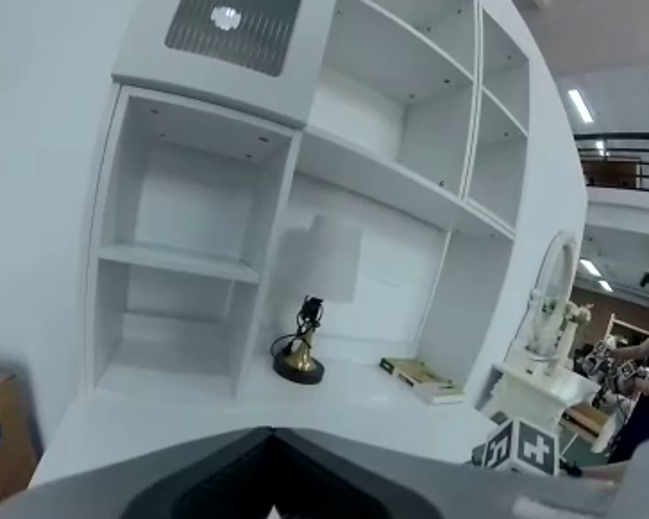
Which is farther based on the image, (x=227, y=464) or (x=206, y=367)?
(x=206, y=367)

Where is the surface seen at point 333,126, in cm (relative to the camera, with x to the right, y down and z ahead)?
(3.2, -35.5, 70.3)

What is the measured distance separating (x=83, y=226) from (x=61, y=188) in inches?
11.47

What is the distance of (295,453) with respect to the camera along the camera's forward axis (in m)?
0.08

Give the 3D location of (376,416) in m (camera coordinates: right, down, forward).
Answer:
(0.127, 0.344, 0.550)

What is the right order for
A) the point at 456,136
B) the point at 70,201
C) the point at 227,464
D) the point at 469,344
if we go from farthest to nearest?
the point at 469,344 → the point at 456,136 → the point at 70,201 → the point at 227,464

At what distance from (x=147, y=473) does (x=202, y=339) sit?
0.63 metres

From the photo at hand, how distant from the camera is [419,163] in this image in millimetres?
726

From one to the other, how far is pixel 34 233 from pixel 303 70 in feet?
2.15

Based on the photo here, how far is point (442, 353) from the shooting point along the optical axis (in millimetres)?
867

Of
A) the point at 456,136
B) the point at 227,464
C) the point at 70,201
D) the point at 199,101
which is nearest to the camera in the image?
the point at 227,464

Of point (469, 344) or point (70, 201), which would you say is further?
point (469, 344)

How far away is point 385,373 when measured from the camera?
817 mm

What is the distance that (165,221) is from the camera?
55.2 cm

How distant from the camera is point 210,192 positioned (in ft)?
1.94

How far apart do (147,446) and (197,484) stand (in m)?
0.36

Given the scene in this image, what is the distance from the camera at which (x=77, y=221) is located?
44.5cm

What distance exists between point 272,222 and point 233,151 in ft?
0.75

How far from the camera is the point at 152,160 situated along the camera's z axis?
52.1cm

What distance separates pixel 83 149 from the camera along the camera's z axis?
0.43 m

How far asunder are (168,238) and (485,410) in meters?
1.69

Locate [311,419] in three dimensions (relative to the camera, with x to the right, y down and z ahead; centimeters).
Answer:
(-1.5, 30.8, 46.8)

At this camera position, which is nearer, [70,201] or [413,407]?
[70,201]
